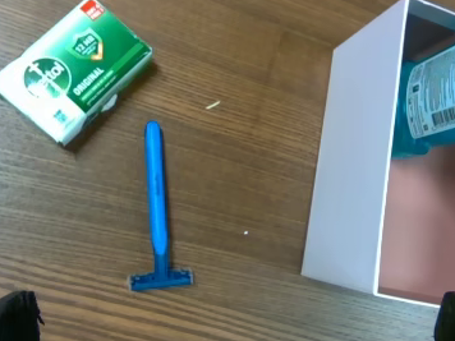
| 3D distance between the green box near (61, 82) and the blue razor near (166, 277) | 0.142 metres. |
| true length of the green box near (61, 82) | 0.085 metres. |
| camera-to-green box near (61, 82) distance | 0.256 metres. |
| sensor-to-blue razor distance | 0.277 metres. |
